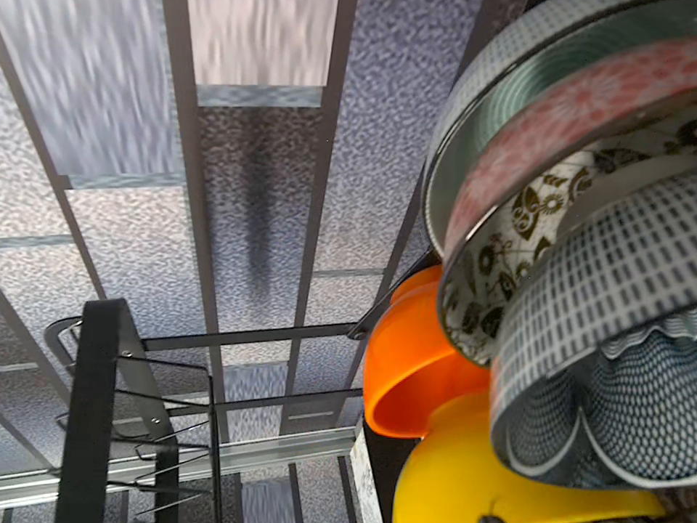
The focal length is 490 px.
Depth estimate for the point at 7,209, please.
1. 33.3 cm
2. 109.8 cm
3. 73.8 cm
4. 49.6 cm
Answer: 1
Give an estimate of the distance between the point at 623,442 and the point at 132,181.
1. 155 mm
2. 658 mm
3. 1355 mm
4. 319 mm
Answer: 4
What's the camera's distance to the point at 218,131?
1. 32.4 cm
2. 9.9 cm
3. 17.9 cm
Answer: 1
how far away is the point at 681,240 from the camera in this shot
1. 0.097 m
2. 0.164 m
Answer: 1
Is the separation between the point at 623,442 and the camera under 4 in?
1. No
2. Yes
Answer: 1
